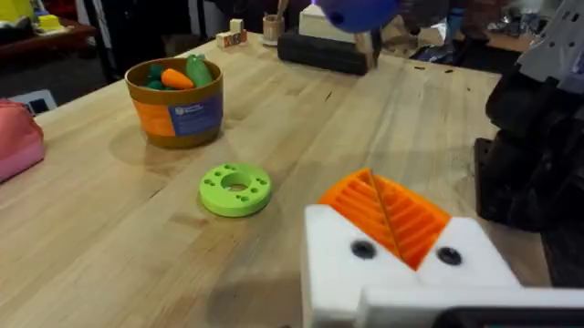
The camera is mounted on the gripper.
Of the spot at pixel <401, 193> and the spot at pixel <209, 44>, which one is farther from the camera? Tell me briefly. Looks like the spot at pixel <209, 44>.
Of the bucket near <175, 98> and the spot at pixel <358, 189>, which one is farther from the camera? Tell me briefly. Looks like the bucket near <175, 98>.
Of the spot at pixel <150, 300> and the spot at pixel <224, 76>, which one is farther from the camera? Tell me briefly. Looks like the spot at pixel <224, 76>.
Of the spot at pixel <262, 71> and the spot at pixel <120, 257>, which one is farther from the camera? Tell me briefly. Looks like the spot at pixel <262, 71>.
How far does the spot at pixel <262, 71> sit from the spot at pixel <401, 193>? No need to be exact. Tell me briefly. approx 702 mm
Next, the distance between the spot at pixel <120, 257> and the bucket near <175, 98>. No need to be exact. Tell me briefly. approx 212 mm
